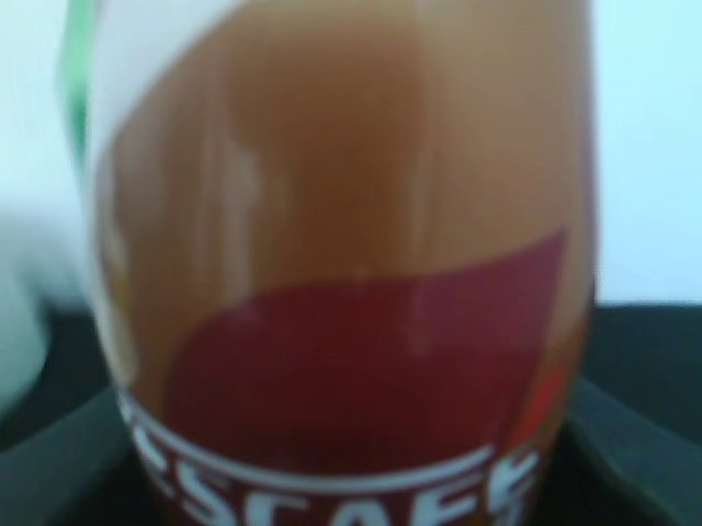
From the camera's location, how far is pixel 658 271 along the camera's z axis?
0.399 metres

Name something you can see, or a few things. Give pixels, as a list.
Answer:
- coffee (341, 275)

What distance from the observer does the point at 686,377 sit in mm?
298

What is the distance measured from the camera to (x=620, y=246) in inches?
15.60
